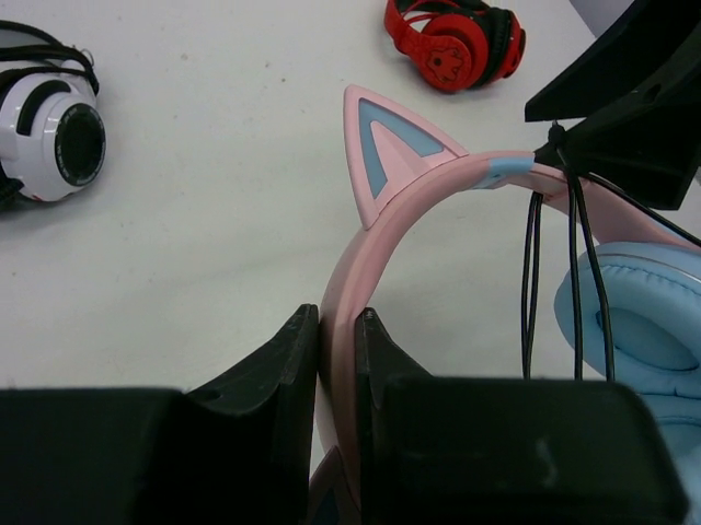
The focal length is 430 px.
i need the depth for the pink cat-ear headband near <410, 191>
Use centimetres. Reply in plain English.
The camera sees the pink cat-ear headband near <410, 191> at a depth of 14.0 centimetres.

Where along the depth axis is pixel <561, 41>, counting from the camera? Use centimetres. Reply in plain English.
In camera coordinates, pixel <561, 41> has a depth of 64.3 centimetres.

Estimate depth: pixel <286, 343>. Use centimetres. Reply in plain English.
Seen from the camera, pixel <286, 343> lies at a depth of 10.5 centimetres.

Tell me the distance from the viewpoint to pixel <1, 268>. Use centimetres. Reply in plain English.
The range from the camera to pixel <1, 268> is 33.5 centimetres.

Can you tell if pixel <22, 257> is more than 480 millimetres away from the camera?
No

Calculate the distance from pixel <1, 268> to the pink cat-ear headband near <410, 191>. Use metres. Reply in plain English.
Measured in 3D, the distance from pixel <1, 268> to the pink cat-ear headband near <410, 191> is 0.356 metres.

